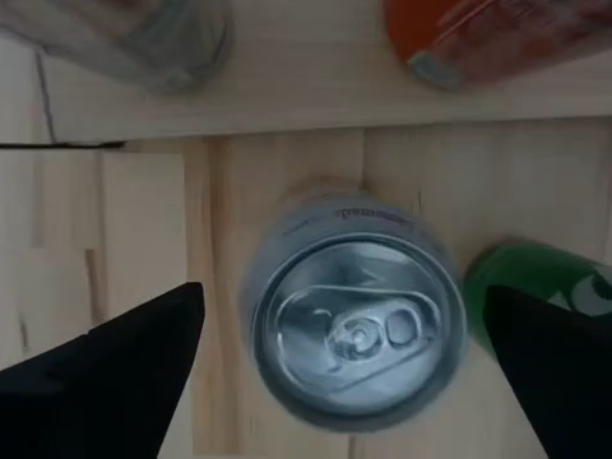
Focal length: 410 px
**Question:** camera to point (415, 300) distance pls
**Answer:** Approximately 10.4 centimeters.

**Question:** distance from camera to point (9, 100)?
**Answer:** Approximately 20.7 centimeters.

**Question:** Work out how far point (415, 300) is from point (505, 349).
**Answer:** Approximately 2.4 centimeters.

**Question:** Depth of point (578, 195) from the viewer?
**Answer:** Approximately 22.1 centimeters.

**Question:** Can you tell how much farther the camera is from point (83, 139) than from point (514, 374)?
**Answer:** Approximately 7.4 centimeters.

